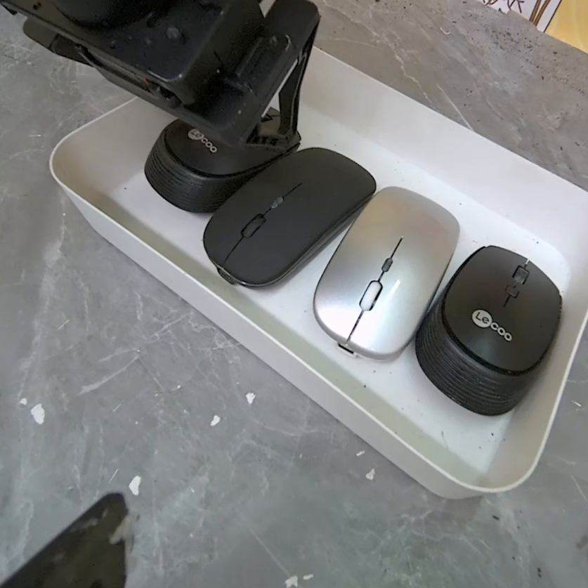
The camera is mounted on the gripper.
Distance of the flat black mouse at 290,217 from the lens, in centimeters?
27.3 centimeters.
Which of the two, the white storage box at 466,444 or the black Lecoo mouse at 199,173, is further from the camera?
That's the black Lecoo mouse.
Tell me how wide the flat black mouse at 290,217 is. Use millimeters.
It measures about 60 millimeters.
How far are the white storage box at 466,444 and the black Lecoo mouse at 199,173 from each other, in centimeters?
My estimate is 19.4 centimeters.
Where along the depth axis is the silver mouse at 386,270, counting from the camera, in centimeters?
Estimated at 25.3 centimeters.
